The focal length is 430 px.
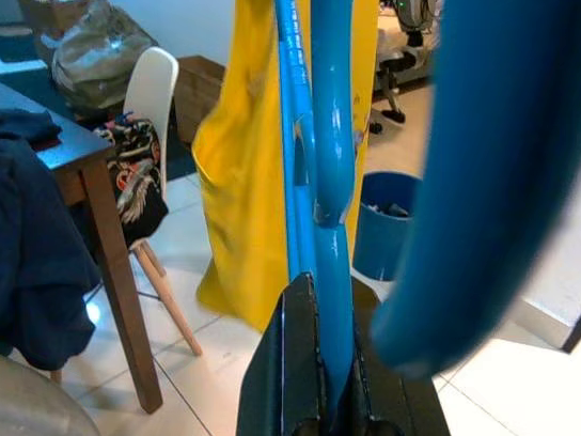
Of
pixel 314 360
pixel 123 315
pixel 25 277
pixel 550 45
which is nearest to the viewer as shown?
pixel 550 45

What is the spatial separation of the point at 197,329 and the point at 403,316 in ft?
4.06

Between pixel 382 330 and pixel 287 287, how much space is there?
0.03 m

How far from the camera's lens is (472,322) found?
0.184 ft

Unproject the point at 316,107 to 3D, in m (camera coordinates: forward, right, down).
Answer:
(0.072, 0.004, -0.018)

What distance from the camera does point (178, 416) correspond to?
100.5 cm

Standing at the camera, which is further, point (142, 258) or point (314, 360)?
point (142, 258)

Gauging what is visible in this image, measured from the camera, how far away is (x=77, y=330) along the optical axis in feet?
2.02

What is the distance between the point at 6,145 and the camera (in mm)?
526

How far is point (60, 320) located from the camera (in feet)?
1.89

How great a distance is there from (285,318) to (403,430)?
0.03 m

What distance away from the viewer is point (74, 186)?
61.4cm

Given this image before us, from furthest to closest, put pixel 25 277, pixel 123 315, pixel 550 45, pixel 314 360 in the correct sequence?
1. pixel 123 315
2. pixel 25 277
3. pixel 314 360
4. pixel 550 45

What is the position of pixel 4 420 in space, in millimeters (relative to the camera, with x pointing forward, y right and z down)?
(398, -266, 189)

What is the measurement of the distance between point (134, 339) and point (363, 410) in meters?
0.88

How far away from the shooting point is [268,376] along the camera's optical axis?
70mm

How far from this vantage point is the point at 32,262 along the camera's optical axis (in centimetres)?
51.3

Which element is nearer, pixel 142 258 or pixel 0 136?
pixel 0 136

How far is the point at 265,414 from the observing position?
0.07 meters

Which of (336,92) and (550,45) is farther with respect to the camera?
(336,92)

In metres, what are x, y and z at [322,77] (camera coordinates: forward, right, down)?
(0.072, 0.005, -0.023)

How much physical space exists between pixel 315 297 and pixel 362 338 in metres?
0.01

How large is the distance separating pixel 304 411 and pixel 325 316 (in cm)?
1.6
